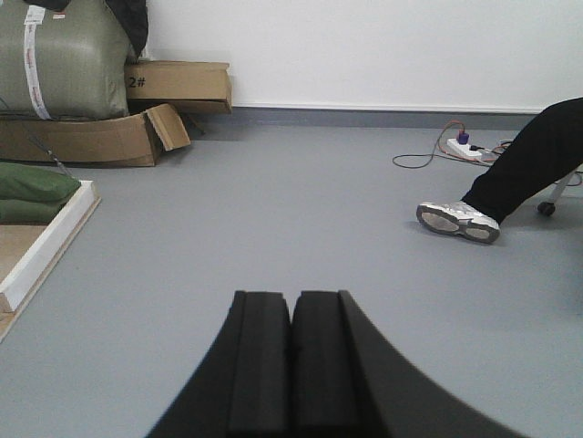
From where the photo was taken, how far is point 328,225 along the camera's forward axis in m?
1.744

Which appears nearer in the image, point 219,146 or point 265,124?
point 219,146

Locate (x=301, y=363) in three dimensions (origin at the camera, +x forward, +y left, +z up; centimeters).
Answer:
(10.2, -0.2, -3.6)

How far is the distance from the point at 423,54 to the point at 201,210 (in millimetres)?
1439

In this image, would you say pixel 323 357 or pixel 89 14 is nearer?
pixel 323 357

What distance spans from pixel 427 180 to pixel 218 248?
104.6cm

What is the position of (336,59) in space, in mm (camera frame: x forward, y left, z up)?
(2408, -243, 768)

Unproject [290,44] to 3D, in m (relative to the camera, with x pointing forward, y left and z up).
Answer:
(2.370, 0.004, 0.836)

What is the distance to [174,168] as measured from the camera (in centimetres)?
214.1

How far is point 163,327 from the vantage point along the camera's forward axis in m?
1.293

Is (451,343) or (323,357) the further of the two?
(451,343)

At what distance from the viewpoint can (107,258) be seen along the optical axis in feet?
5.095

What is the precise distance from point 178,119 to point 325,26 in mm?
886

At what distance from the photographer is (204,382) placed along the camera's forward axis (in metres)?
0.091

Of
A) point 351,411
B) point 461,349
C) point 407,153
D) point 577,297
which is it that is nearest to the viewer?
point 351,411

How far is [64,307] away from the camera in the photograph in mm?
1355

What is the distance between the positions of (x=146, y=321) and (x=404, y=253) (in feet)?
2.923

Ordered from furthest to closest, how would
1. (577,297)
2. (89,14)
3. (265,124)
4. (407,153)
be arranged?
1. (265,124)
2. (407,153)
3. (89,14)
4. (577,297)

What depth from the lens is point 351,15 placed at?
2.282 metres

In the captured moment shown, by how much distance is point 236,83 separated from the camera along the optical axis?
2500mm

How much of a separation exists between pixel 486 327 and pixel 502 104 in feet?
5.338

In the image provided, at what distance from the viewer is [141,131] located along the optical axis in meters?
2.040

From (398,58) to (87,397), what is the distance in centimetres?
208.1
